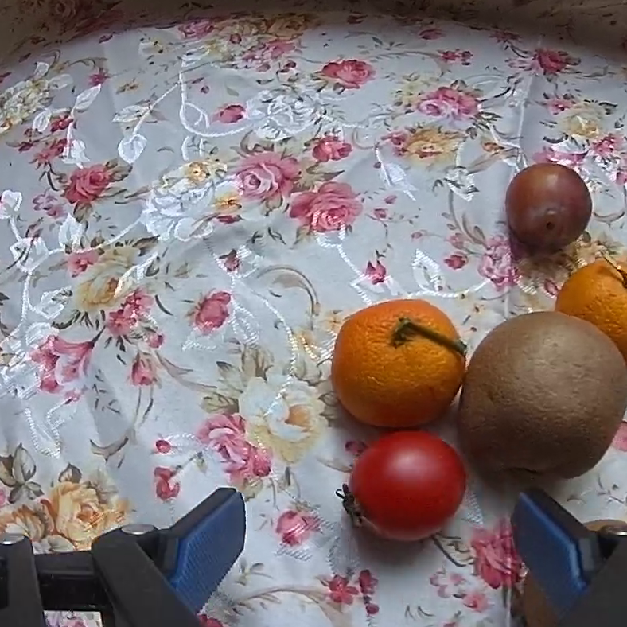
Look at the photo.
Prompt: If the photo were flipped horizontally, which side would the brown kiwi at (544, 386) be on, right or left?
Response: left

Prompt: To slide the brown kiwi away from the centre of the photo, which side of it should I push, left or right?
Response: left

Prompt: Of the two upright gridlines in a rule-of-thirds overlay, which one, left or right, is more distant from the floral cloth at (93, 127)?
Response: right

